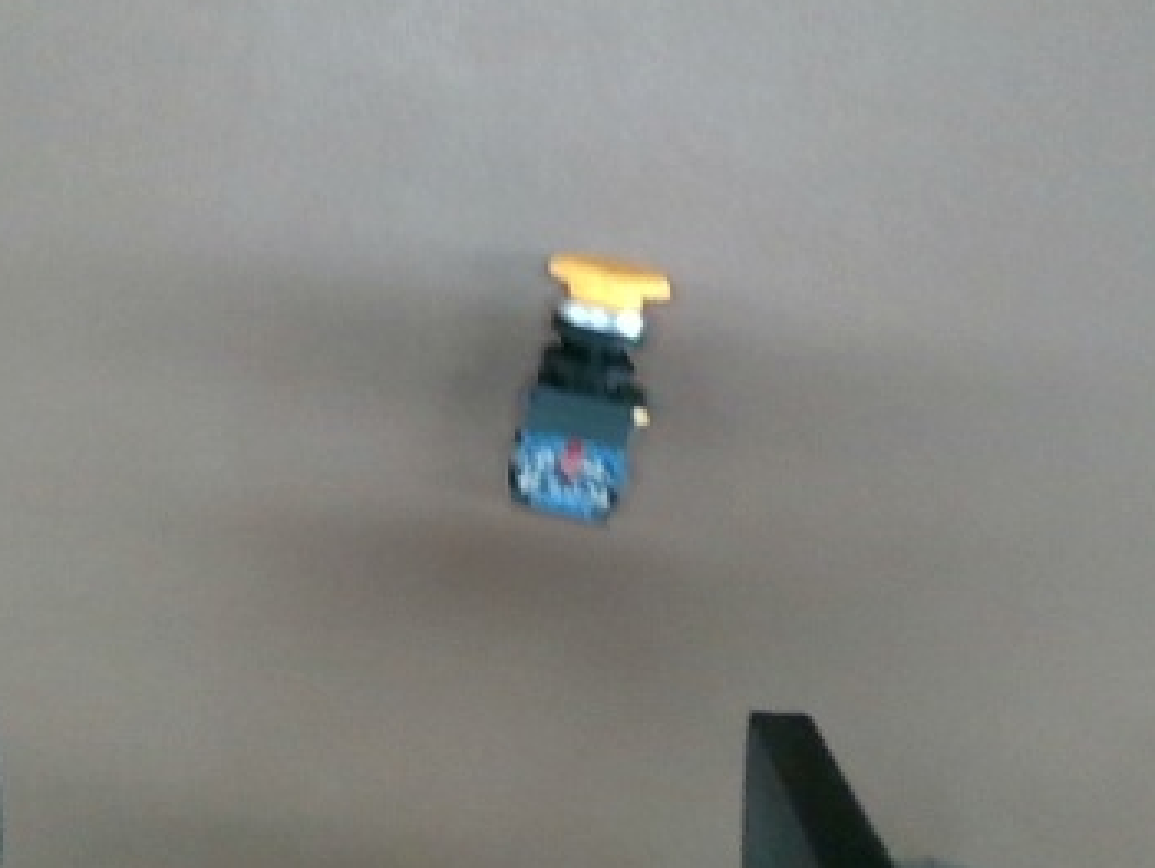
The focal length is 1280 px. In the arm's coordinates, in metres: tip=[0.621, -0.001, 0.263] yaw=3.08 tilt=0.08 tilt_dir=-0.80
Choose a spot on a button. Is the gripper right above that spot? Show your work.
Button: at (585, 394)
Where the gripper would land: (474, 408)
Offset right in the picture ~ 0.037 m
Offset up in the picture ~ 0.008 m
Picture right, in the arm's axes = (cos(yaw), sin(yaw)) = (cos(3.08), sin(3.08)) = (-0.998, 0.062)
Picture up, in the arm's axes = (-sin(yaw), cos(yaw)) = (-0.062, -0.998)
Move = offset right * picture right + offset up * picture up = 0.037 * (-0.998, 0.062) + 0.008 * (-0.062, -0.998) = (-0.037, -0.006) m
New position = tip + move = (0.621, -0.001) + (-0.037, -0.006) = (0.584, -0.007) m
Length of the move = sqrt((-0.037)**2 + (-0.006)**2) = 0.037 m
Lined up (within 0.02 m)? 0.037 >= 0.02, so no
